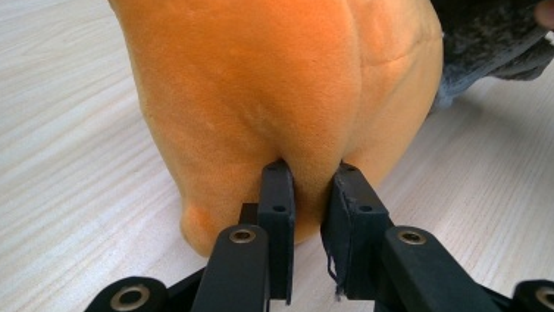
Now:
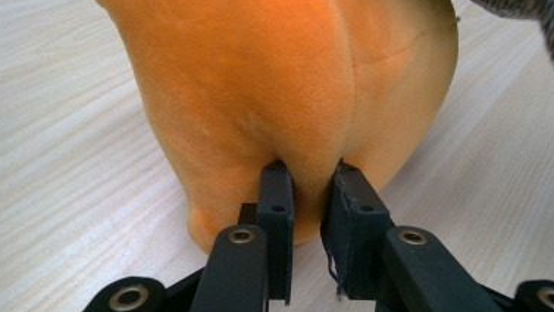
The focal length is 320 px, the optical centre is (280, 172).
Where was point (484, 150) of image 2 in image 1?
[468, 149]
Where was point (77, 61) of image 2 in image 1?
[65, 63]
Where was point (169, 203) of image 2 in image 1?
[157, 204]
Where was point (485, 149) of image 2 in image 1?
[469, 148]
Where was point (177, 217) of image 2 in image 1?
[164, 217]
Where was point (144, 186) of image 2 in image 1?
[132, 186]
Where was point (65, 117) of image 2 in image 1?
[53, 118]
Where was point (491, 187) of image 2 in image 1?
[475, 185]
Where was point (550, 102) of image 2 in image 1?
[532, 102]
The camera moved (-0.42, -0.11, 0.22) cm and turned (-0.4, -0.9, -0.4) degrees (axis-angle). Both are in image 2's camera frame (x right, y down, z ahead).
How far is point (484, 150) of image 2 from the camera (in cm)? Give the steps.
Match in image 1: (468, 149)
Lens distortion: small
Corrected for the turn = (468, 149) rotated by (0.4, 0.9, 0.4) degrees = (475, 148)
Parallax in x = 475 - 484 = -9 px, too small to triangulate
Estimated depth: about 19.0 cm
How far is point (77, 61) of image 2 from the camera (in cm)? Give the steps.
Match in image 1: (65, 63)
Lens distortion: small
Corrected for the turn = (65, 63) rotated by (0.4, 0.9, 0.4) degrees = (72, 60)
Parallax in x = 72 - 77 = -5 px, too small to triangulate
Estimated depth: about 21.0 cm
